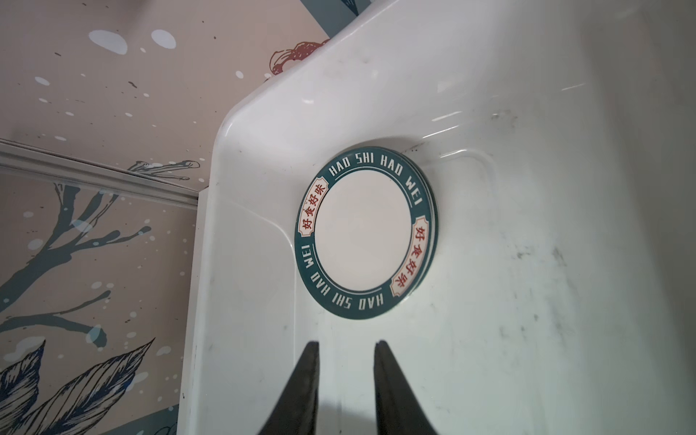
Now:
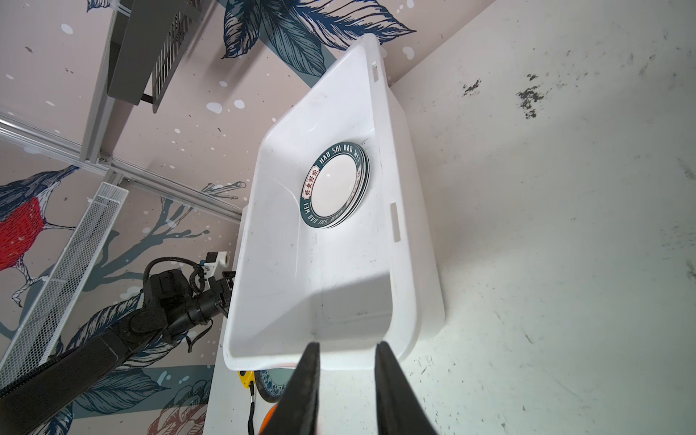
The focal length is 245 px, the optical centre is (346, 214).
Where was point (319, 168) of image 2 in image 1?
[328, 182]
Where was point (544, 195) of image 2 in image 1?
out of view
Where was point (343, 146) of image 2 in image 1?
[379, 156]
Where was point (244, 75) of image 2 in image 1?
out of view
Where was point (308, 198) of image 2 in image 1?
[309, 236]
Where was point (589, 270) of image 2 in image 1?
out of view
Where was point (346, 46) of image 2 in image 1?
out of view
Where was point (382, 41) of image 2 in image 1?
out of view
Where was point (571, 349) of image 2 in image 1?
out of view
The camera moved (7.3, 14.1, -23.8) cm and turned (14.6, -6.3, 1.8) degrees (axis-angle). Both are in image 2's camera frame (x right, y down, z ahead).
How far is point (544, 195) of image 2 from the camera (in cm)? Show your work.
Same point in image 1: out of view, so can't triangulate
Depth ≈ 27.4 cm
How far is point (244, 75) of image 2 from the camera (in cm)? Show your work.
Same point in image 1: out of view, so can't triangulate
Depth ≈ 52.7 cm
